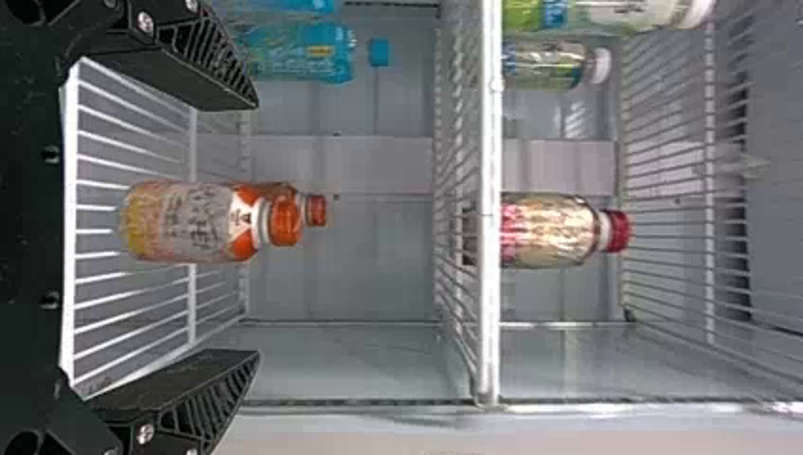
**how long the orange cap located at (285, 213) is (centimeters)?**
Maybe 4.0 centimeters.

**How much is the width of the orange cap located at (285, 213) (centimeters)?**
The orange cap located at (285, 213): about 2.6 centimeters.

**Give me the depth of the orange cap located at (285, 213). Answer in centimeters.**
Roughly 33.8 centimeters from the viewpoint.

